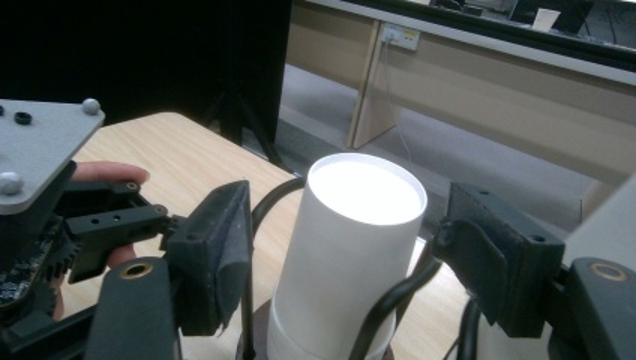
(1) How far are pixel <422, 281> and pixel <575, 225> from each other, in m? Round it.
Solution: 1.93
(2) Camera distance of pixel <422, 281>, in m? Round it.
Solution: 0.12
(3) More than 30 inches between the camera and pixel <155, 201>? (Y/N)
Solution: N
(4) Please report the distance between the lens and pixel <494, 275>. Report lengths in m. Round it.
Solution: 0.07
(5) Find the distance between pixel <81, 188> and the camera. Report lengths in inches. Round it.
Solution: 6
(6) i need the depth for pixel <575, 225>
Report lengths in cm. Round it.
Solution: 159
